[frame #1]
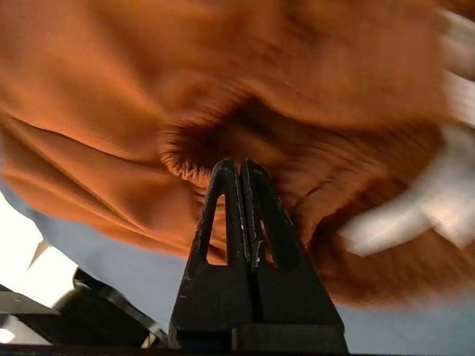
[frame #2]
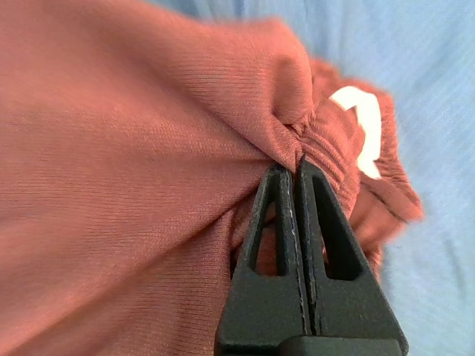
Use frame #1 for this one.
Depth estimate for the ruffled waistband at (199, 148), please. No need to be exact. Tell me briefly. Somewhere near 6 inches.
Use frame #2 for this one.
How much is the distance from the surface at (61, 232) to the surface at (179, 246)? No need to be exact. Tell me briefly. ~2 inches
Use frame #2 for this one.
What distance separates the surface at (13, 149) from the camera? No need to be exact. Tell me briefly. Around 6 inches.
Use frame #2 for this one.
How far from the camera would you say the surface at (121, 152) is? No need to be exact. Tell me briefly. Around 6 inches.
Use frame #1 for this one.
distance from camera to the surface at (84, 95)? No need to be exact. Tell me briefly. I'd estimate 6 inches.
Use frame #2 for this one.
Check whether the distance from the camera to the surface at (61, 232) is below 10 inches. Yes
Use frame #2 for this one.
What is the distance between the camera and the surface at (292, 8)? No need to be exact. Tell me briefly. That's 10 inches.
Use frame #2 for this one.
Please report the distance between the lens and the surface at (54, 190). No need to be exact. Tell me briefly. Estimated at 6 inches.
